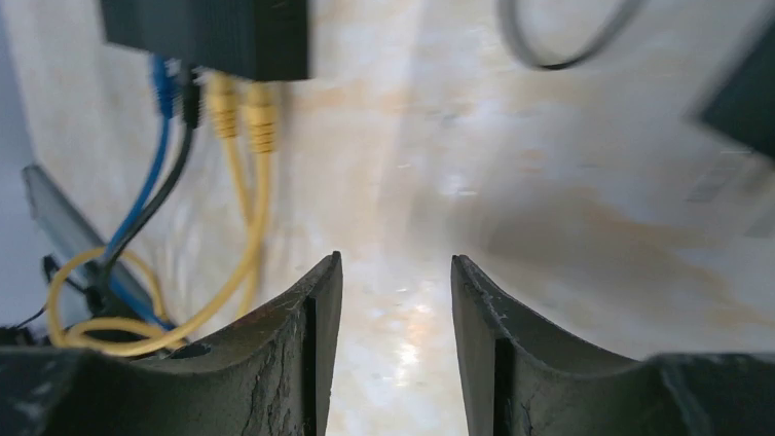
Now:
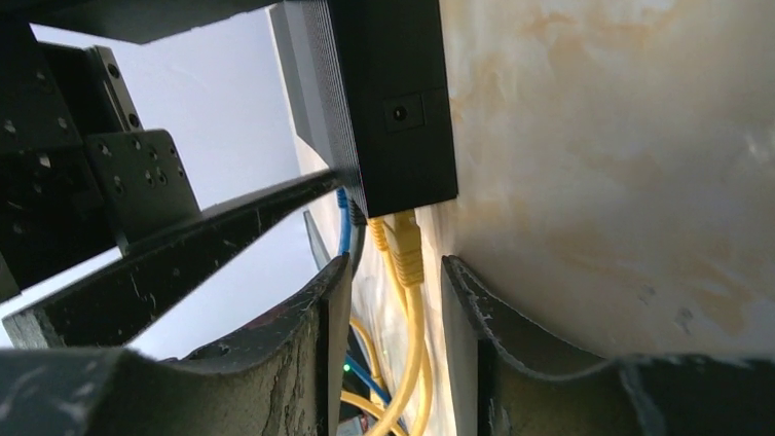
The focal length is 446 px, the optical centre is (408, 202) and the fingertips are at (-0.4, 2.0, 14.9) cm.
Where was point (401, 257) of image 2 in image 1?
[260, 128]
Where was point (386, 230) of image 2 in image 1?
[242, 109]
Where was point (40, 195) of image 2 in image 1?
out of view
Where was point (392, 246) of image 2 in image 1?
[248, 121]
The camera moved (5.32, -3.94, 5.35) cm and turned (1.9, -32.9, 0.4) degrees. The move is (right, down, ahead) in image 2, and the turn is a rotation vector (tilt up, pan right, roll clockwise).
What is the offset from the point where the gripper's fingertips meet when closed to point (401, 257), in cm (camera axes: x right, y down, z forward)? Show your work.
Match in image 1: (260, 128)
Lens distortion: small
With the camera's turn undone = (260, 128) rotated by (-1.9, 32.9, -0.4) degrees = (523, 145)
Disparity in x = 523 − 401 = 122 px
Pixels from centre = 523 − 408 = 115 px
Depth = (focal length × move right − pixels from centre × move ahead) ÷ disparity = (446 × 5.32 − 115 × 5.35) ÷ 122 = (2372.72 − 615.25) ÷ 122 = 1757.47 ÷ 122 = 14.4 cm
Right of the camera = (x − centre x) × depth ÷ focal length = (401 − 408) × 14.4 ÷ 446 = -0.2 cm
Down from the camera = (y − centre y) × depth ÷ focal length = (257 − 202) × 14.4 ÷ 446 = 1.8 cm
Offset = (right, down, depth) − fingertips = (-0.2, 1.8, 14.4) − (-0.4, 2.0, 14.9) = (0.2, -0.2, -0.5) cm
Between the fingers? yes
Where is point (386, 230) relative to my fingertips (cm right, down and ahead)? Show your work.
Match in image 1: (242, 109)
Lens distortion: small
With the camera's turn undone = (242, 109) rotated by (-1.9, 32.9, -0.4) degrees = (506, 128)
Disparity in x = 506 − 386 = 120 px
Pixels from centre = 506 − 408 = 98 px
Depth = (focal length × move right − pixels from centre × move ahead) ÷ disparity = (446 × 5.32 − 98 × 5.35) ÷ 120 = (2372.72 − 524.3) ÷ 120 = 1848.42 ÷ 120 = 15.4 cm
Right of the camera = (x − centre x) × depth ÷ focal length = (386 − 408) × 15.4 ÷ 446 = -0.8 cm
Down from the camera = (y − centre y) × depth ÷ focal length = (230 − 202) × 15.4 ÷ 446 = 1.0 cm
Offset = (right, down, depth) − fingertips = (-0.8, 1.0, 15.4) − (-0.4, 2.0, 14.9) = (-0.4, -1.0, 0.5) cm
Between the fingers? maybe
